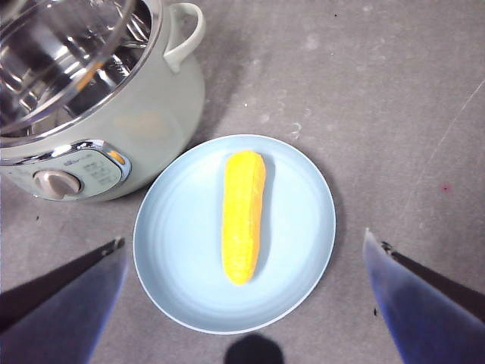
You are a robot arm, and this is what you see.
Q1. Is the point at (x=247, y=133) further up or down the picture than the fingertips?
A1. In the picture, the point at (x=247, y=133) appears further up.

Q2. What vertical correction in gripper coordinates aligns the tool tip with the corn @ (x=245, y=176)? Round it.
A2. Move 0.04 m down.

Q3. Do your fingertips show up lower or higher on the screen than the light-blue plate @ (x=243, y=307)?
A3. In the camera image, the fingertips appear higher than the light-blue plate @ (x=243, y=307).

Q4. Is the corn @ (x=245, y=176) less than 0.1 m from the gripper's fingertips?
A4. No

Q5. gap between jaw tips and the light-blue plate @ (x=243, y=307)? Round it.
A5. 0.19 m, roughly.

